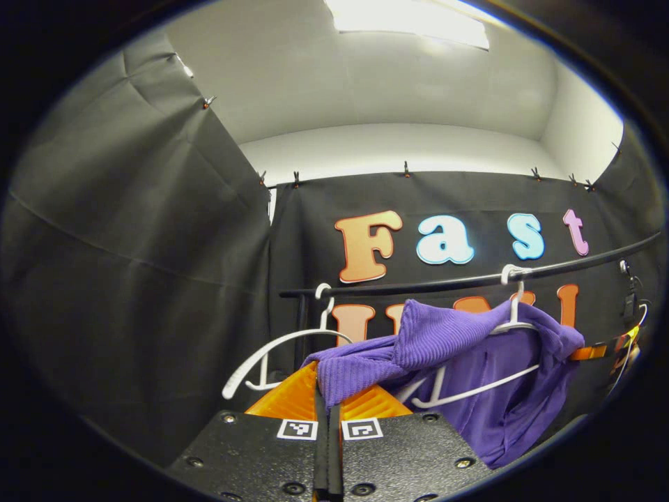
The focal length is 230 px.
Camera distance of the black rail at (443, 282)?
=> That's 288 mm.
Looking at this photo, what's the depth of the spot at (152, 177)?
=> Around 377 mm.
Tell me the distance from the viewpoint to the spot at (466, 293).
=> Around 681 mm.
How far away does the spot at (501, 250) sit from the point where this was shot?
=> The depth is 705 mm.
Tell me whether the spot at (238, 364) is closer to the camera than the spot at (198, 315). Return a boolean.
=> False
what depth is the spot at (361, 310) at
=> Somewhere near 772 mm.
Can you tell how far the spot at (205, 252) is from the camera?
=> Looks like 570 mm.
